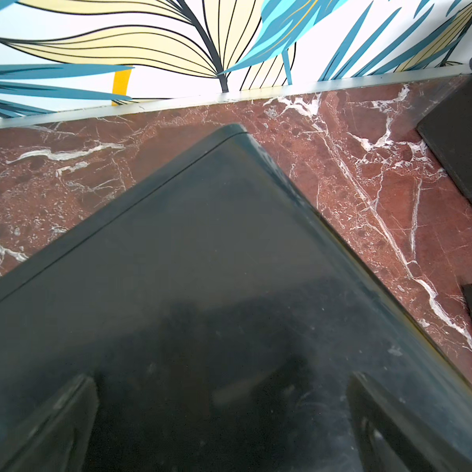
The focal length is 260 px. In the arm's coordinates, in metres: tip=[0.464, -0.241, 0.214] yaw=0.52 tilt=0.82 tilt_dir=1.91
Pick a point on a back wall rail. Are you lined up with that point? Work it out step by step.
Back wall rail: at (130, 106)
Where the gripper would land, going straight down: (215, 378)
Error right in the image ≈ -0.088 m
Error up in the image ≈ 0.288 m
Image right, in the arm's axes = (cos(yaw), sin(yaw)) = (cos(0.52), sin(0.52)) = (0.868, 0.497)
Image up, in the arm's axes = (-sin(yaw), cos(yaw)) = (-0.497, 0.868)
Move = error right * image right + error up * image up = -0.088 * (0.868, 0.497) + 0.288 * (-0.497, 0.868) = (-0.220, 0.206) m
Goal = tip + move = (0.464, -0.241) + (-0.220, 0.206) = (0.244, -0.035) m
Distance to move = sqrt((-0.220)^2 + 0.206^2) = 0.301 m
Lined up (within 0.02 m)? 0.301 >= 0.02, so no
